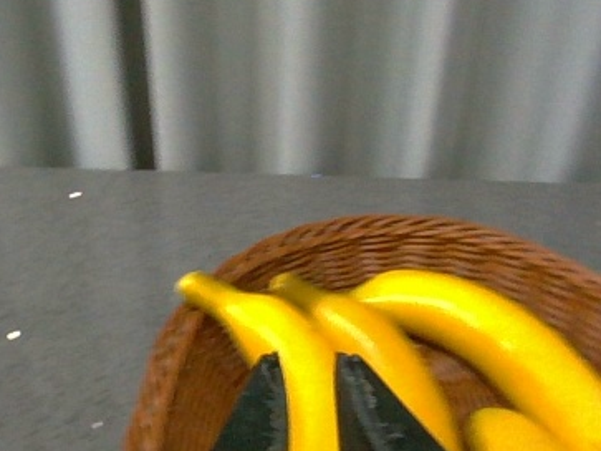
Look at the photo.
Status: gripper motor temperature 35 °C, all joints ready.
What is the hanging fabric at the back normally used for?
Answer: It is normally used to cover a window or screen off an area.
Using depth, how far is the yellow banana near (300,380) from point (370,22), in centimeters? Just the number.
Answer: 38.0
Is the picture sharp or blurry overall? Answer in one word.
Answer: Blurry
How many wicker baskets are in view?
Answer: Just one.
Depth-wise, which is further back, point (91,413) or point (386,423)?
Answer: point (91,413)
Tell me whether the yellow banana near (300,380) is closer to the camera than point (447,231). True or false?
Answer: true
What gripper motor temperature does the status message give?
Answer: The status message gives a gripper motor temperature of 35 °C.
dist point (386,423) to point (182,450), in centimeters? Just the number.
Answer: 22.4
